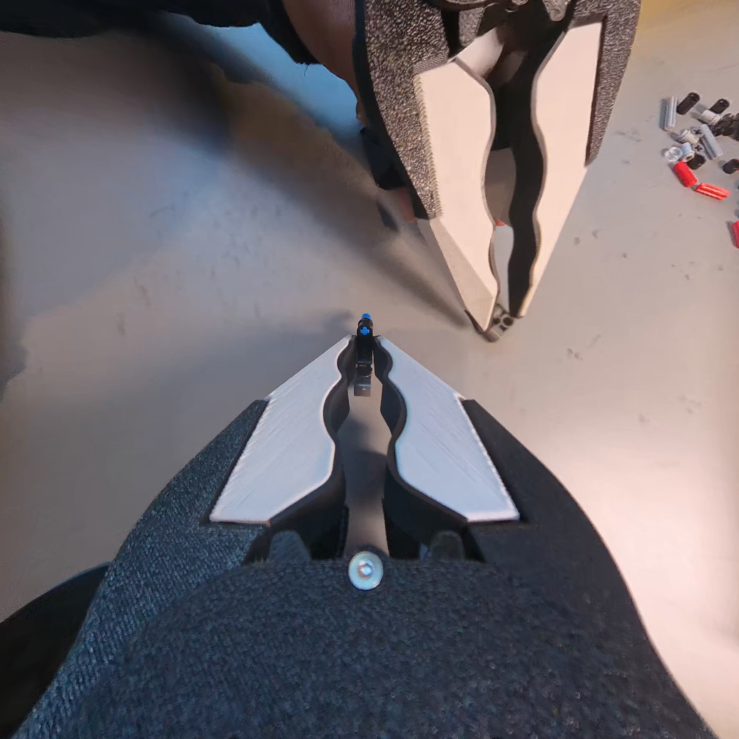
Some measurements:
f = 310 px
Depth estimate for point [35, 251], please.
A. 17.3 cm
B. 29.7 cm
A.
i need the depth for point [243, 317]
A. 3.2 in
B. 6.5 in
B.
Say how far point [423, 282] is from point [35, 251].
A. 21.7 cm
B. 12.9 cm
A.
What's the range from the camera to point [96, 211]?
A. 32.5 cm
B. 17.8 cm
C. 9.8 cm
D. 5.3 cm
B.
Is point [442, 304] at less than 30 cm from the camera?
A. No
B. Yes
B.
